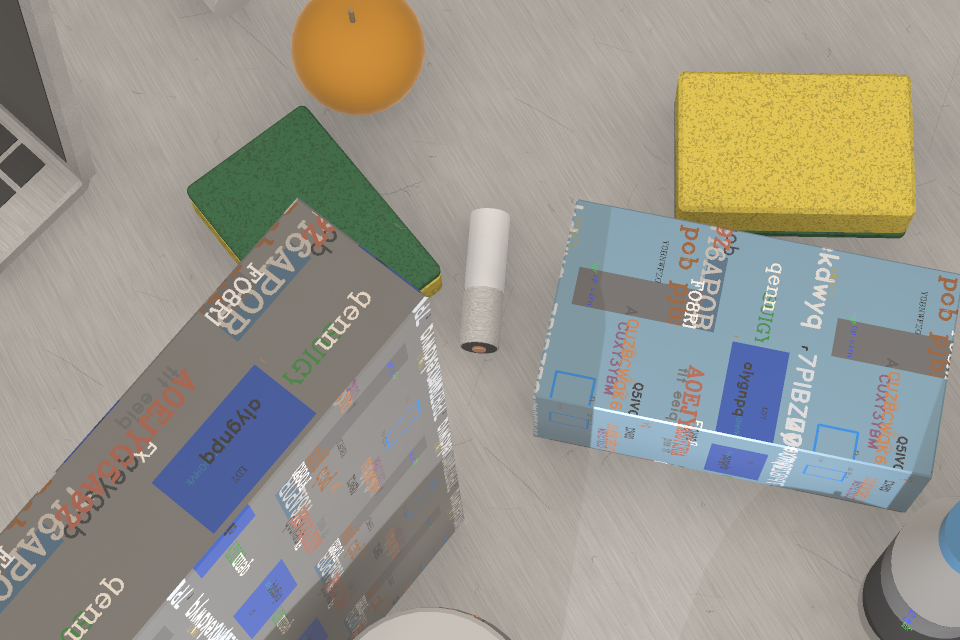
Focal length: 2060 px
Guess how far the box located at (747, 356) is from the lens.
About 87.2 cm.
Can you tell how far the battery located at (484, 281) is from the camera?
Looks like 93.8 cm.
Depth to the sponge located at (795, 153), please.
Its depth is about 93.7 cm.
If you stretched a string from the box located at (747, 356) straight to the sponge located at (795, 153), how long would it be?
They're about 11.6 cm apart.
How much farther from the viewer is the spot at (789, 280) than the spot at (379, 282)?
The spot at (789, 280) sits 25.6 cm further back.
So how far away from us is the spot at (896, 86) in this picture?
It's roughly 94.6 cm from the lens.
What's the depth of the spot at (925, 98) in this frame?
About 97.9 cm.
The spot at (478, 248) is how far from the spot at (925, 98)?
Somewhere around 22.7 cm.
